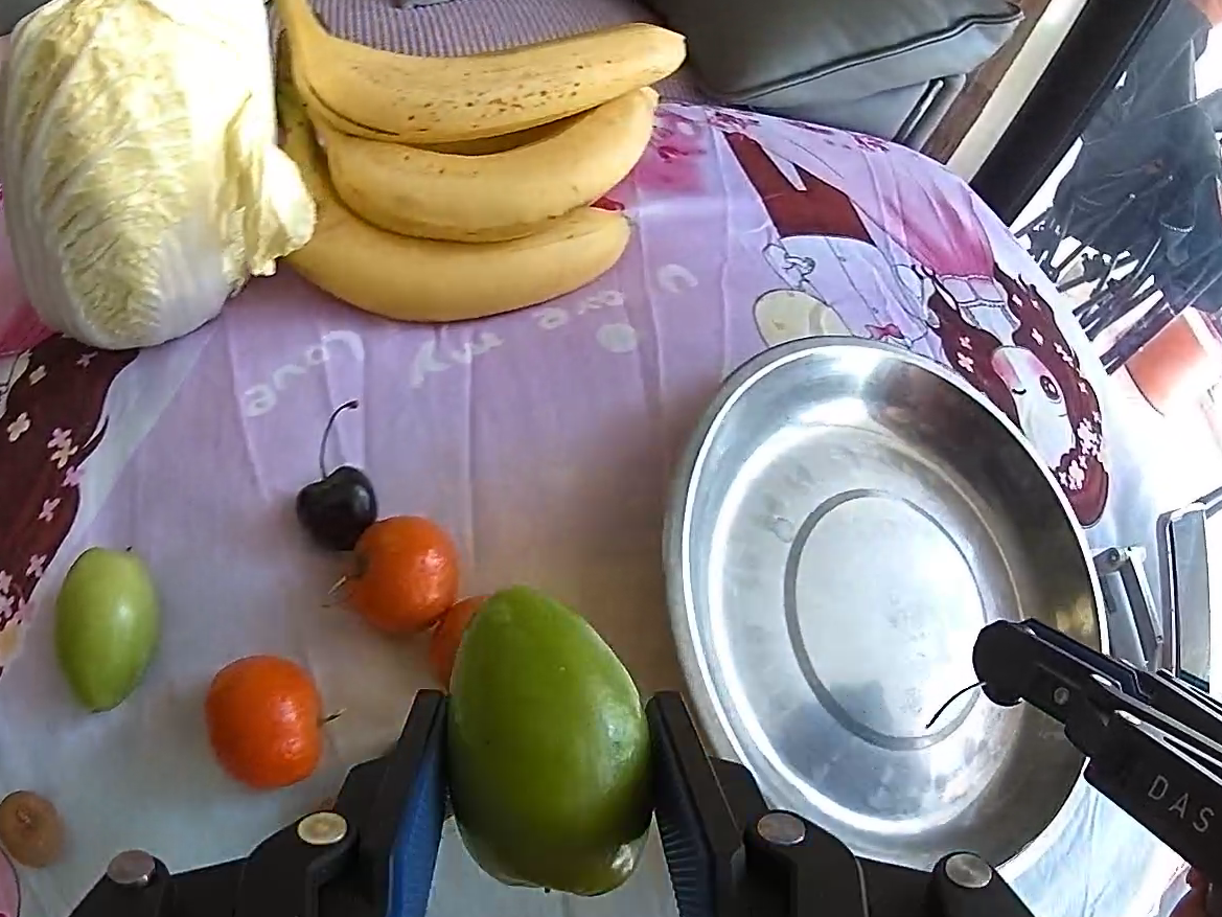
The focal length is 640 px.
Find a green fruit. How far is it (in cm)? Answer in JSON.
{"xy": [548, 739], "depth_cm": 9.2}
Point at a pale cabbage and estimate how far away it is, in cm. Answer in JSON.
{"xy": [154, 187], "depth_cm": 15.0}
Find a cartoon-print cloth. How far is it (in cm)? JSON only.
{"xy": [792, 238], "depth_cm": 32.1}
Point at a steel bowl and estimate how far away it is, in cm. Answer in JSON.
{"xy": [856, 512], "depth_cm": 25.5}
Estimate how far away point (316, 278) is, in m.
0.233
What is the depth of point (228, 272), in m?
0.216
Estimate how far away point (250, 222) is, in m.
0.174
